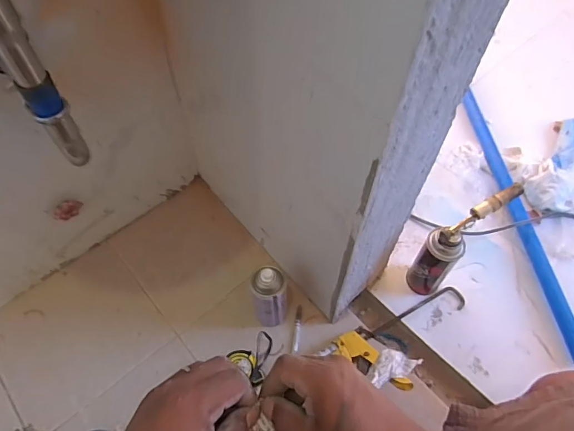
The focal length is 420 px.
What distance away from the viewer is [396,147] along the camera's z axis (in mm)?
445

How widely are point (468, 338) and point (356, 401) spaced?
1.977 feet

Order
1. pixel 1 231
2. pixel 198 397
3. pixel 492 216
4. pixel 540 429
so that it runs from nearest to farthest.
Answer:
pixel 198 397, pixel 540 429, pixel 1 231, pixel 492 216

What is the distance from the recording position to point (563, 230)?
0.936m

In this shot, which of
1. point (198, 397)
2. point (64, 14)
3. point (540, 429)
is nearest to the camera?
point (198, 397)

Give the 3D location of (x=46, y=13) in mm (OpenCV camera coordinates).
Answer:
(-327, -276, 578)

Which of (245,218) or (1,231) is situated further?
(245,218)

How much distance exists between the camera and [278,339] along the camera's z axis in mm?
832

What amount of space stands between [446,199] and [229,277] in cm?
53.4

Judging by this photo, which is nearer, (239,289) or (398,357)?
(398,357)

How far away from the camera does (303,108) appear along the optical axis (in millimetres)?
490

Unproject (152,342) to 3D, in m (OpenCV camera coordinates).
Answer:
(-0.264, 0.248, 0.833)

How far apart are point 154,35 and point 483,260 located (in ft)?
2.550

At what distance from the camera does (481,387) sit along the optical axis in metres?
0.763

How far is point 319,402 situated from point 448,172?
88.0cm

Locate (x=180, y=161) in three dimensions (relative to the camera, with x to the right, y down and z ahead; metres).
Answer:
(-0.241, -0.122, 0.962)

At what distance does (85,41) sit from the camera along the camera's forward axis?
2.122ft

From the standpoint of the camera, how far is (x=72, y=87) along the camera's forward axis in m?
0.676

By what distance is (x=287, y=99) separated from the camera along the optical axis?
0.512 metres

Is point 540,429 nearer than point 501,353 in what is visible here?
Yes

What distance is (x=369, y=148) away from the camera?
0.429 metres

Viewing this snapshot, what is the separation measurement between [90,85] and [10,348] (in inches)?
20.97

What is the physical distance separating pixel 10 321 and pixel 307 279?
23.50 inches
